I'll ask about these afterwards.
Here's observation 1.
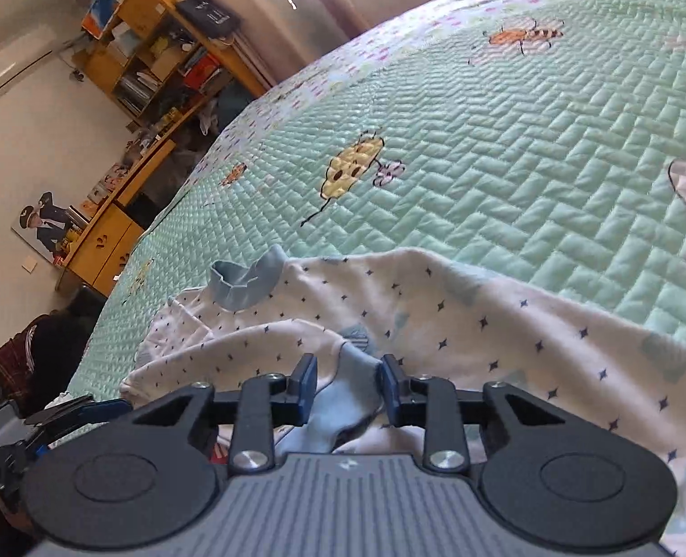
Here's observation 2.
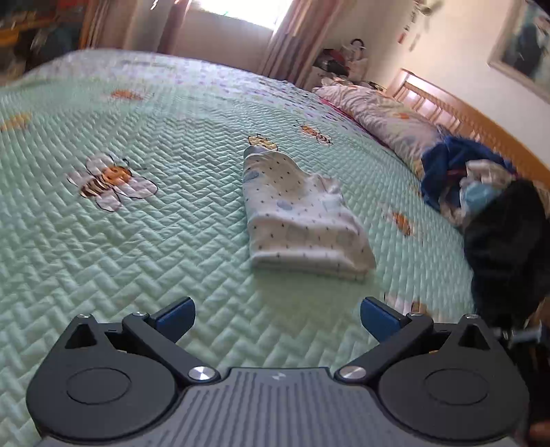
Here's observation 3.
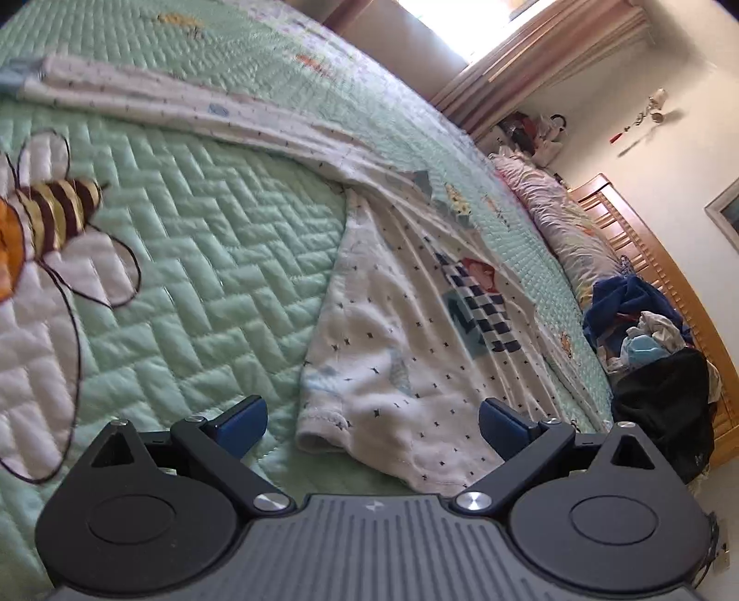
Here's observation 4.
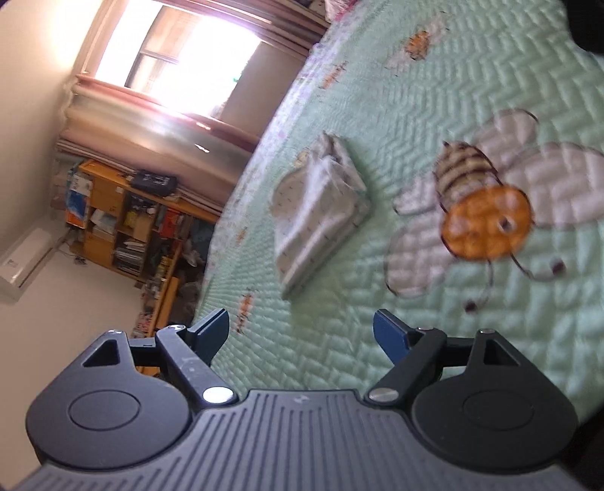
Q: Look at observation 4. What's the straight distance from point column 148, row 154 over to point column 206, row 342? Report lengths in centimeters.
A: 250
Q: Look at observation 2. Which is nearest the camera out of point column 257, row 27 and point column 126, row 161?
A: point column 126, row 161
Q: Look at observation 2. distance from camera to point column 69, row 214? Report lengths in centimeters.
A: 23
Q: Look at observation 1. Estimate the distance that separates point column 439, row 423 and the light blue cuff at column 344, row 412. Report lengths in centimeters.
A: 8
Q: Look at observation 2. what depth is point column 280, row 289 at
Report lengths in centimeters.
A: 28
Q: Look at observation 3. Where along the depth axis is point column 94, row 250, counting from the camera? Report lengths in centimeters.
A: 12
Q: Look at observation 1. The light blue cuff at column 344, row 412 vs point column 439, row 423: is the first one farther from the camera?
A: Yes.
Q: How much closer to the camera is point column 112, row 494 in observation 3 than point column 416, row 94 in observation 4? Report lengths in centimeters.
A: 23
